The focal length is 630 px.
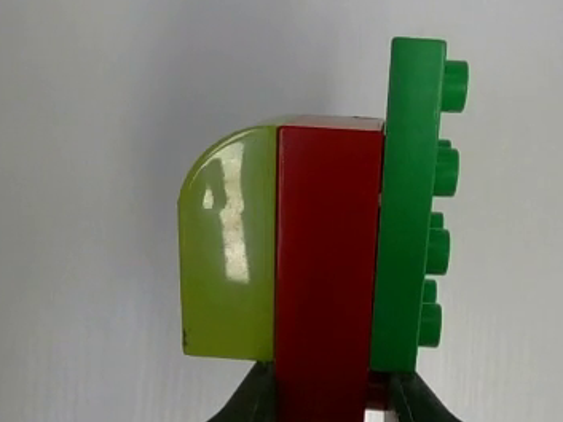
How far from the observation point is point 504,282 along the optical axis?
0.950 ft

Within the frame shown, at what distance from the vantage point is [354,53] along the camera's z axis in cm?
29.5

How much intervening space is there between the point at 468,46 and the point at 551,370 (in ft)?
0.523

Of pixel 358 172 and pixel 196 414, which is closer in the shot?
pixel 358 172

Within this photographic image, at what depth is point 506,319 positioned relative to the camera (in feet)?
0.947

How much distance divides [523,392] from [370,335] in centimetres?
20.4

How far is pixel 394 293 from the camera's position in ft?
0.390

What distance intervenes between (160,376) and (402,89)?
0.700 feet

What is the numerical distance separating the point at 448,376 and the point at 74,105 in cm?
21.0

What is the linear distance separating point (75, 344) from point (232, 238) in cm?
19.2

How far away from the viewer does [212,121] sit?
29.2 centimetres

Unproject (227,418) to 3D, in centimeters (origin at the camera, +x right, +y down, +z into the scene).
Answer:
(-0.9, 3.6, 10.6)

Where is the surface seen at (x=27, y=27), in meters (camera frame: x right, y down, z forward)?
(-0.109, -0.078, 0.294)

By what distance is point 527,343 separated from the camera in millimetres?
288

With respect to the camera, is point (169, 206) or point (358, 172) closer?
point (358, 172)

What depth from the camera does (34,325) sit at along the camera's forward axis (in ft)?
0.941

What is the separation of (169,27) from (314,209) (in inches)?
7.95

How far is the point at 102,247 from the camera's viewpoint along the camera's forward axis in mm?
289

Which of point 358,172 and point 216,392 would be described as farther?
point 216,392

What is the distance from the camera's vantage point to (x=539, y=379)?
0.287 meters

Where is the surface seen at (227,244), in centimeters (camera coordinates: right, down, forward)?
(-1.0, 0.7, 12.2)
